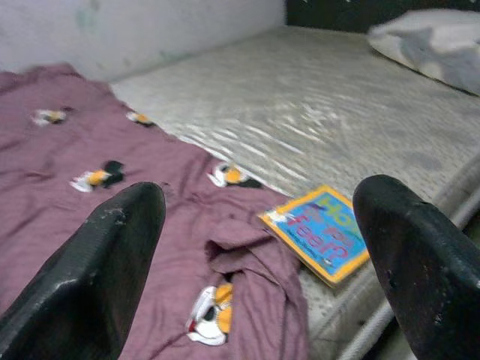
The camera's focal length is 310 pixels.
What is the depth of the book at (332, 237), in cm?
53.3
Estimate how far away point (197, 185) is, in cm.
65.5
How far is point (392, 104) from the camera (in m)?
0.900
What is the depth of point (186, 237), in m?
0.537
